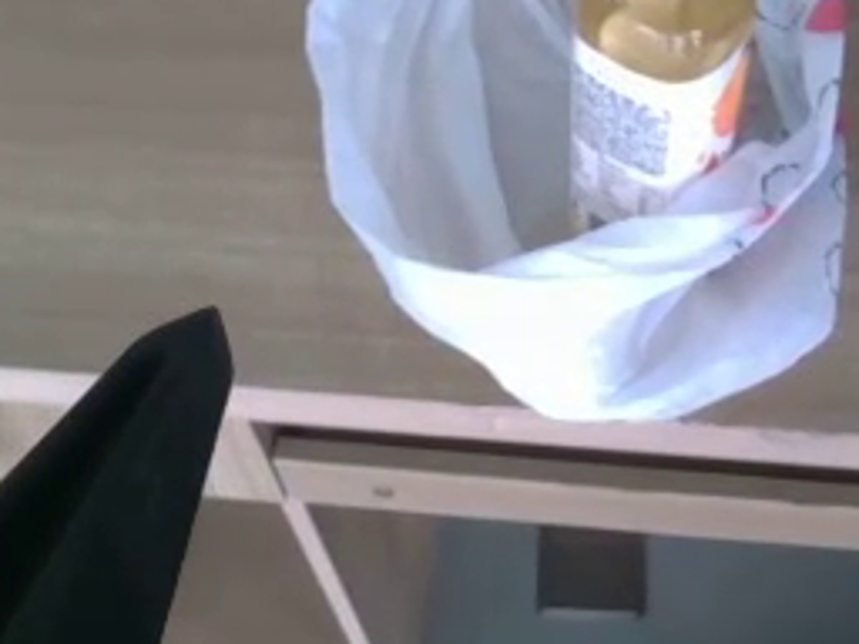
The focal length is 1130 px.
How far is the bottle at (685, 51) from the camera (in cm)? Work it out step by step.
Actual size ≈ 6.4 cm
Opposite edges: (575, 44), (746, 55)
Size in the image = √((746 - 575)² + (55 - 44)²) = 171 px
Distance = focal length · actual size / size in the image = 1130 · 6.4 / 171 = 42.3 cm
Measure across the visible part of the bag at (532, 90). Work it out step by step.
Actual size ≈ 22.1 cm
Opposite edges: (320, 90), (837, 90)
Size in the image = 837 - 320 = 517 px
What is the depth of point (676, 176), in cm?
45.2
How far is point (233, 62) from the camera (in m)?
0.59
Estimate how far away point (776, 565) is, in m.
1.20
